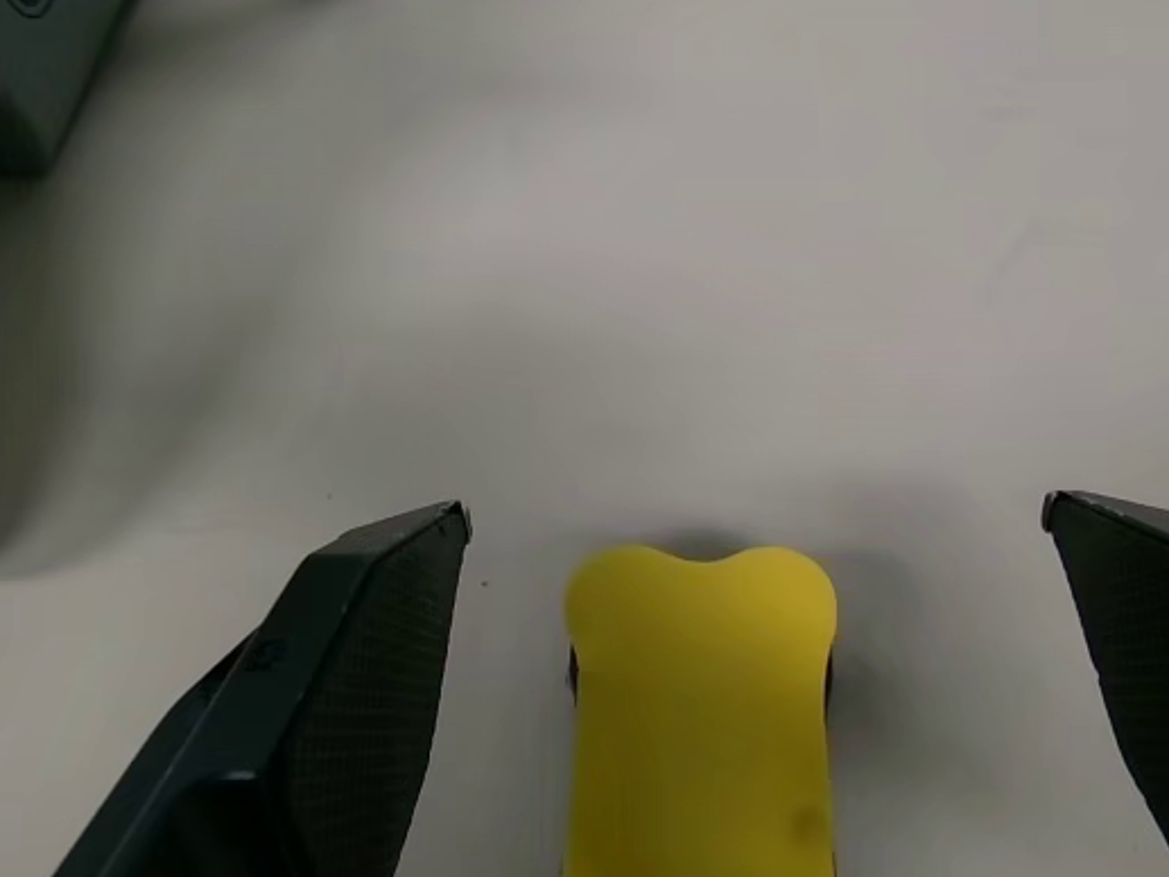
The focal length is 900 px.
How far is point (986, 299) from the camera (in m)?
0.16
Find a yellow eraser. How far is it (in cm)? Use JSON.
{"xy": [702, 760], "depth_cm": 10.6}
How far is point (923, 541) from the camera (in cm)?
13.6
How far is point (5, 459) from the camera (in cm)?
13.9
